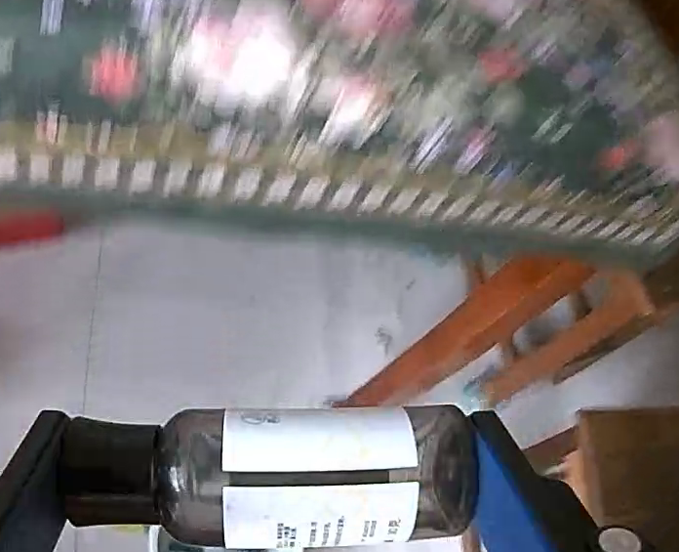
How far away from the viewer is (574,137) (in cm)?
28.7

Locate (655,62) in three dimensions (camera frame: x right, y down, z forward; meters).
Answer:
(0.237, -0.154, 0.379)

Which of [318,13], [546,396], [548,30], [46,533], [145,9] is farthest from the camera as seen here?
[546,396]

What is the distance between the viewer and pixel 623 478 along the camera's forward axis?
1.757 ft

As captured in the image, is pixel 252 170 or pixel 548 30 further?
pixel 548 30

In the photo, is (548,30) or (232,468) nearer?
(232,468)

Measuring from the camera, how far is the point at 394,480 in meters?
0.101

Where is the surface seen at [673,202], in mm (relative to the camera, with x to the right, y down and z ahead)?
(219, -46, 344)

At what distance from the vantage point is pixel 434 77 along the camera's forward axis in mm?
259

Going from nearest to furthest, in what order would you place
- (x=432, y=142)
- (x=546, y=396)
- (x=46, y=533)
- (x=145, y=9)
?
(x=46, y=533) < (x=145, y=9) < (x=432, y=142) < (x=546, y=396)

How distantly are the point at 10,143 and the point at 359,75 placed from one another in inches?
6.41

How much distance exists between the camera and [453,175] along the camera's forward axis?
11.90 inches

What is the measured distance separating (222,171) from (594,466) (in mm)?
464

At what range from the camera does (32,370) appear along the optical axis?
805mm

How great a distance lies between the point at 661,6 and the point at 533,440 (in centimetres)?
143.5

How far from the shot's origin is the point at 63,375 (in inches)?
32.36

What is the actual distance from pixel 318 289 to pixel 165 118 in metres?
0.817

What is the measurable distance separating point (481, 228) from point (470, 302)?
254mm

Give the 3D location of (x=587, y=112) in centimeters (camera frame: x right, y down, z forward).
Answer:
(13.5, -8.6, 29.5)

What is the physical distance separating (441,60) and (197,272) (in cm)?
78.1

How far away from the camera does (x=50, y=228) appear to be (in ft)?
2.875

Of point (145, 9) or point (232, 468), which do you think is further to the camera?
point (145, 9)

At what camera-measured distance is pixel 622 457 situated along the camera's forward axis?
1.793 feet
